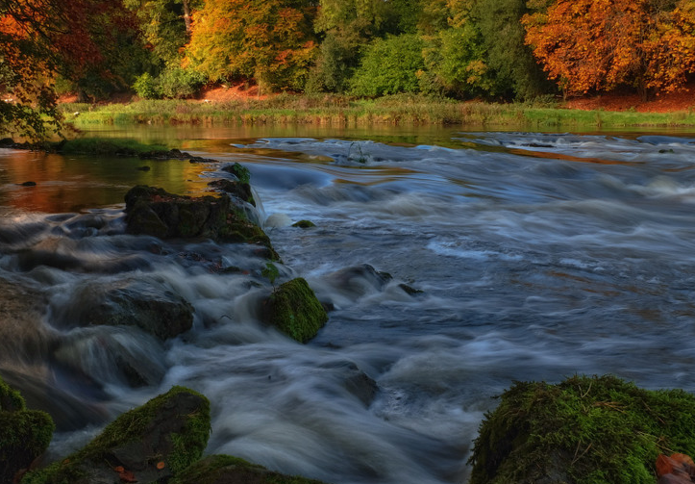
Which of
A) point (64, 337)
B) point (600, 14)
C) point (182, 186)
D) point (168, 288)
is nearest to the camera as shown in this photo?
point (64, 337)

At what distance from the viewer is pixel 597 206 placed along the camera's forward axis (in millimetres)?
11671

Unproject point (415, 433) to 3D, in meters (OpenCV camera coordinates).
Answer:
(0.41, 1.16, 4.13)

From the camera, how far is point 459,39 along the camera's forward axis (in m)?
40.5

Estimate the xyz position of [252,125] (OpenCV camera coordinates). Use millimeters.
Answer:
(-4493, -5505, 32231)

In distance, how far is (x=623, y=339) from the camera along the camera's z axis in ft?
18.3

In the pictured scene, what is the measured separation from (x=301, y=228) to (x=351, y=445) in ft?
20.7

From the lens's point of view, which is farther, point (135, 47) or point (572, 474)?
point (135, 47)

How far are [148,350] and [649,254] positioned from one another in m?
6.32

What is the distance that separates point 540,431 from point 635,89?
40842 millimetres

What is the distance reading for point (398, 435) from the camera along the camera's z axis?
161 inches

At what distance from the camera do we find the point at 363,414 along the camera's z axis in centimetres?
437

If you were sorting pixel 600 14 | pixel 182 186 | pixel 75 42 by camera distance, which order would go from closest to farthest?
pixel 75 42 < pixel 182 186 < pixel 600 14

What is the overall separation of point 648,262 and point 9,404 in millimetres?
7090

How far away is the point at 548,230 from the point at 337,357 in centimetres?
569

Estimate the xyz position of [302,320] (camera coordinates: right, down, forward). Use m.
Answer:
(-0.38, 0.67, 5.81)

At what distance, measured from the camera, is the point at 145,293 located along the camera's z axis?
224 inches

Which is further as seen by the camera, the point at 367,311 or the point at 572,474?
the point at 367,311

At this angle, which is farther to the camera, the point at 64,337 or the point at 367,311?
the point at 367,311

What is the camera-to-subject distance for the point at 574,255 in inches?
331

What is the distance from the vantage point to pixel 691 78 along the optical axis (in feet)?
122

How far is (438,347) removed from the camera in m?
5.53

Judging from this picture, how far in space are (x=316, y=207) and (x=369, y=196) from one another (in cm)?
125
